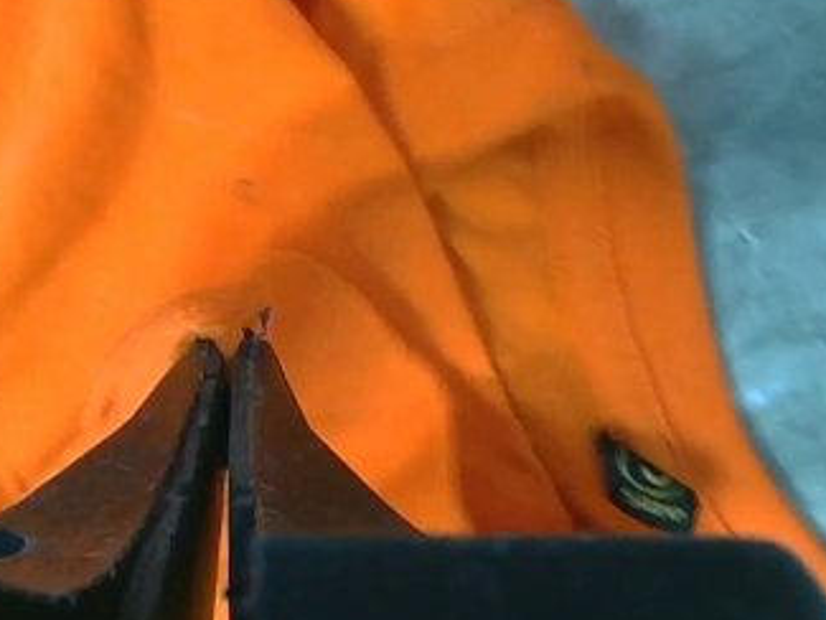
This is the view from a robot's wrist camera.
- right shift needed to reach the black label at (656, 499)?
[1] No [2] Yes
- [2] Yes
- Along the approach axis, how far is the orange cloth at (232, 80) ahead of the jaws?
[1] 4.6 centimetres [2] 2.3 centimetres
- [1] 4.6 centimetres
